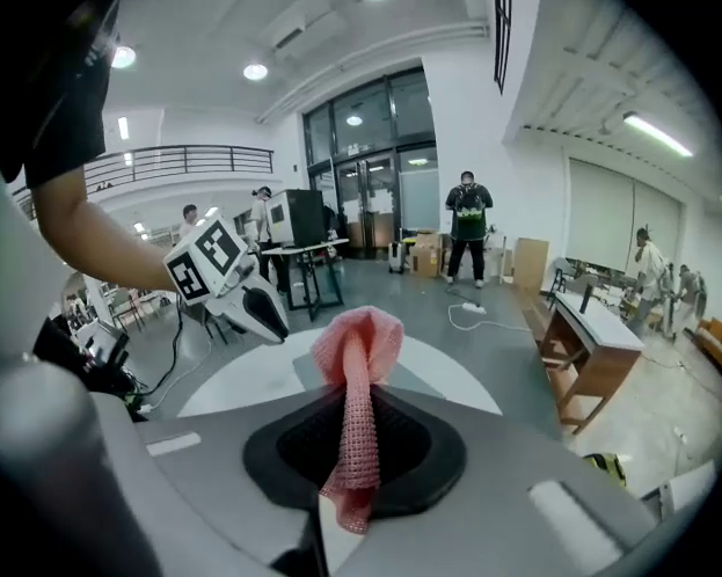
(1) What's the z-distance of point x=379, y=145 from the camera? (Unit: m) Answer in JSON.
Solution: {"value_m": 3.41}
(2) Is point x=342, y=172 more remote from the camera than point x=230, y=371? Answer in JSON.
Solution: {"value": true}
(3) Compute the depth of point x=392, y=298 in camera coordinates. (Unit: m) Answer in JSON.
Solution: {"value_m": 2.26}
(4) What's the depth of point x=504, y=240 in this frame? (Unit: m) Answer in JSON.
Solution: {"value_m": 2.19}
